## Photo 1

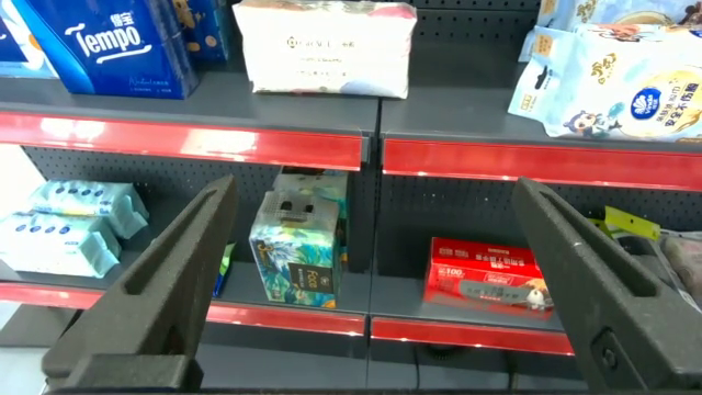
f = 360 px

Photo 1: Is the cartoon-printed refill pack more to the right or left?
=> right
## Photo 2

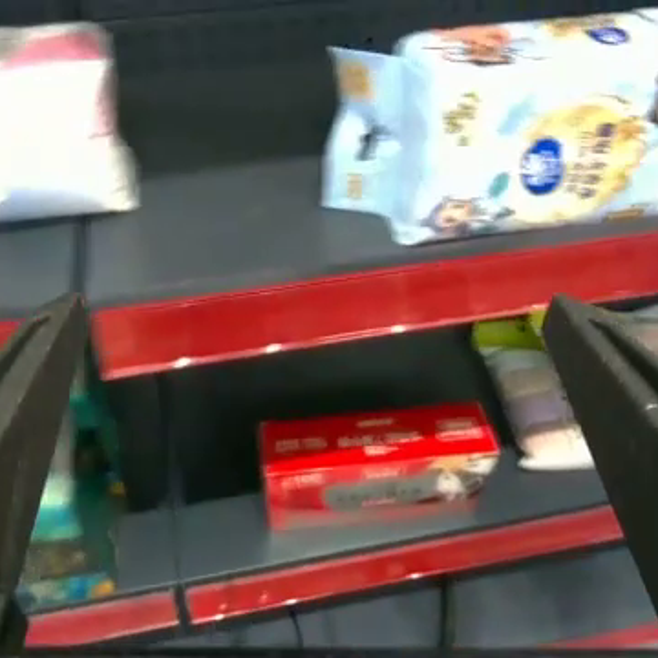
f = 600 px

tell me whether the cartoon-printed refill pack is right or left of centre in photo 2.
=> right
